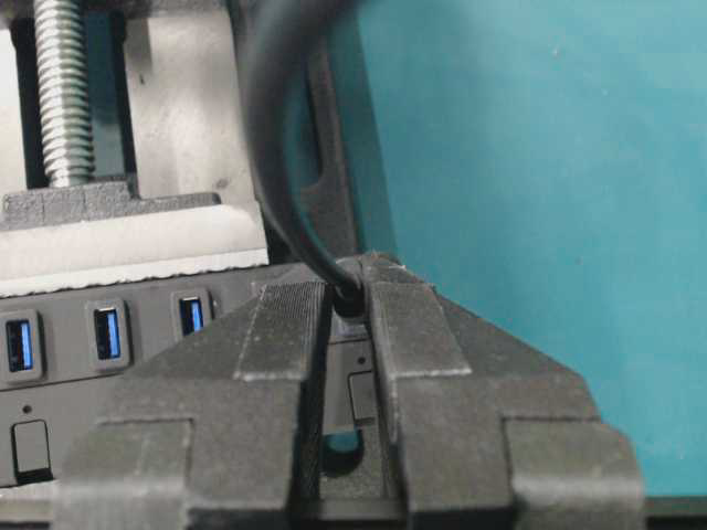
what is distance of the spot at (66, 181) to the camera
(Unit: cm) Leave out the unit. 19.4
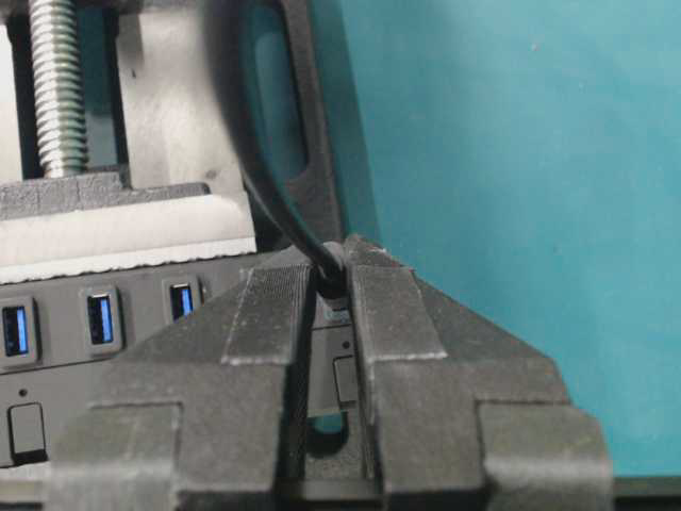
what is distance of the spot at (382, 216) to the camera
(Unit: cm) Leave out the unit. 24.8
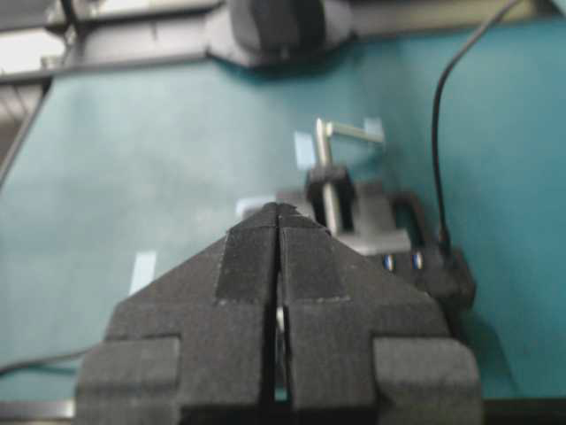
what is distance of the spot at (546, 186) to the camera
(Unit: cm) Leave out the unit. 52.8
